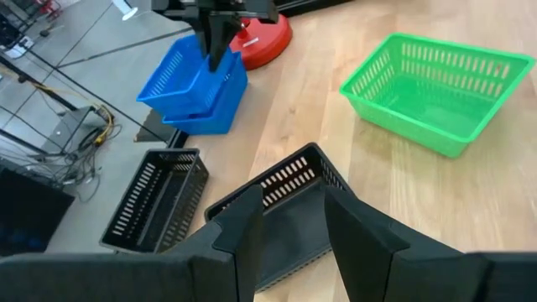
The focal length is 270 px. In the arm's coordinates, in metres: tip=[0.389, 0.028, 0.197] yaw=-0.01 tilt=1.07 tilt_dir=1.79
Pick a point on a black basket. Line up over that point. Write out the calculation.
Black basket: at (149, 222)
Where the gripper would land: (365, 297)
Error right in the image ≈ -0.298 m
Error up in the image ≈ 0.125 m
Image right, in the arm's axes = (cos(yaw), sin(yaw)) = (cos(-0.01), sin(-0.01)) = (1.000, -0.010)
Image up, in the arm's axes = (-sin(yaw), cos(yaw)) = (0.010, 1.000)
Move = error right × image right + error up × image up = -0.298 × (1.000, -0.010) + 0.125 × (0.010, 1.000) = (-0.297, 0.128) m
Target = tip + move = (0.389, 0.028) + (-0.297, 0.128) = (0.092, 0.156) m
Distance to move = √((-0.297)² + 0.128²) = 0.323 m
Lined up before moving (within 0.02 m)? 0.323 ≥ 0.02, so no
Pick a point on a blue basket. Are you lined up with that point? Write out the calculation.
Blue basket: at (198, 83)
Where the gripper would land: (365, 297)
Error right in the image ≈ -0.161 m
Error up in the image ≈ 0.266 m
Image right, in the arm's axes = (cos(yaw), sin(yaw)) = (cos(-0.01), sin(-0.01)) = (1.000, -0.010)
Image up, in the arm's axes = (-sin(yaw), cos(yaw)) = (0.010, 1.000)
Move = error right × image right + error up × image up = -0.161 × (1.000, -0.010) + 0.266 × (0.010, 1.000) = (-0.158, 0.268) m
Target = tip + move = (0.389, 0.028) + (-0.158, 0.268) = (0.231, 0.296) m
Distance to move = √((-0.158)² + 0.268²) = 0.311 m
Lined up (within 0.02 m)? 0.311 ≥ 0.02, so no
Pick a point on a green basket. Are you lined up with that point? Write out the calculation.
Green basket: at (430, 87)
Where the gripper would land: (365, 297)
Error right in the image ≈ 0.131 m
Error up in the image ≈ 0.229 m
Image right, in the arm's axes = (cos(yaw), sin(yaw)) = (cos(-0.01), sin(-0.01)) = (1.000, -0.010)
Image up, in the arm's axes = (-sin(yaw), cos(yaw)) = (0.010, 1.000)
Move = error right × image right + error up × image up = 0.131 × (1.000, -0.010) + 0.229 × (0.010, 1.000) = (0.133, 0.228) m
Target = tip + move = (0.389, 0.028) + (0.133, 0.228) = (0.522, 0.256) m
Distance to move = √(0.133² + 0.228²) = 0.264 m
Lined up (within 0.02 m)? 0.264 ≥ 0.02, so no
